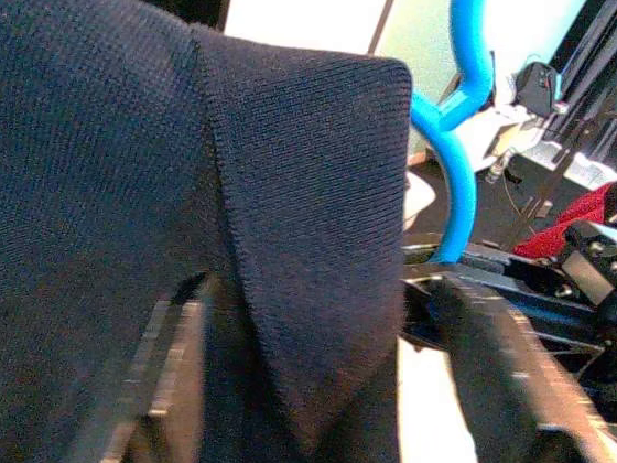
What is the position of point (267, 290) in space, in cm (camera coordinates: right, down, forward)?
(-1.0, 1.3, 9.9)

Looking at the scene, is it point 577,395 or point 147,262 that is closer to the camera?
point 577,395

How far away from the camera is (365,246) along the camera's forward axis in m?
0.104

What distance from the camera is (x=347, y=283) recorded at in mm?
104

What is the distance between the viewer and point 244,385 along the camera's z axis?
0.109 m

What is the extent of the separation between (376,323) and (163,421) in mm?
57

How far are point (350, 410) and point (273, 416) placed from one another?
20mm

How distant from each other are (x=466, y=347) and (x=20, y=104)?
9.8 cm

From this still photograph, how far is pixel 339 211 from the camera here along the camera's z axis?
0.331 ft

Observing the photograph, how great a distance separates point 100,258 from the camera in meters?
0.101

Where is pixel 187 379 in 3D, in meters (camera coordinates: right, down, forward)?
(-0.021, 0.026, 0.077)

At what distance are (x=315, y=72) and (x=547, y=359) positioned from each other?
74 millimetres

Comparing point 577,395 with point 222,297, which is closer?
point 577,395

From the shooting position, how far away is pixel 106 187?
93 mm

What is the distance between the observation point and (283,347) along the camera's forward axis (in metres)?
0.101

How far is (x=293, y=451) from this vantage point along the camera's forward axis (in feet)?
0.375

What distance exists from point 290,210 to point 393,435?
6.8 centimetres

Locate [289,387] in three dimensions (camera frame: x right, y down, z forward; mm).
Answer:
(-5, 36, 103)

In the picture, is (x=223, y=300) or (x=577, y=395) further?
(x=223, y=300)

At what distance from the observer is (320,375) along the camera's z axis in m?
0.105
